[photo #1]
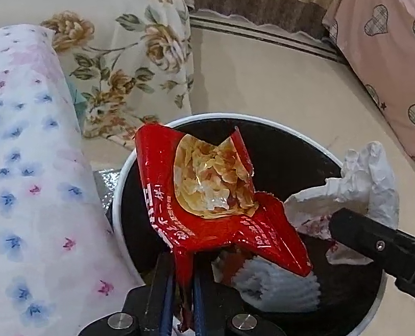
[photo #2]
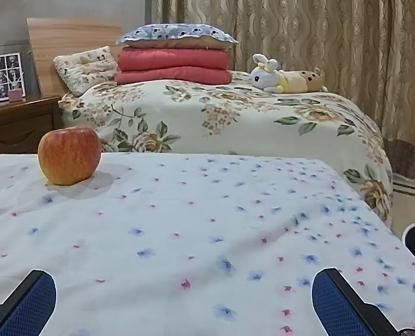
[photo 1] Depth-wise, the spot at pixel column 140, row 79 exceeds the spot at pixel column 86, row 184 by 0.600 m.
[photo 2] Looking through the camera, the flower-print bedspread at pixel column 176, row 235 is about 0.299 m away.
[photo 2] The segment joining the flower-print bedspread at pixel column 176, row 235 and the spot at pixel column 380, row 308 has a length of 0.198 m.
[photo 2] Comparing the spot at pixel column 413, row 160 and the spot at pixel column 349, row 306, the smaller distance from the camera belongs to the spot at pixel column 349, row 306.
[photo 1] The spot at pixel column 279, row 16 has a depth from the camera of 1.826 m.
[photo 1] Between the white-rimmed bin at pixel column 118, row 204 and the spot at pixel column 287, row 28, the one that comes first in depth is the white-rimmed bin at pixel column 118, row 204.
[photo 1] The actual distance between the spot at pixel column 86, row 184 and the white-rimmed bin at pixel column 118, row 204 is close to 0.022 m.
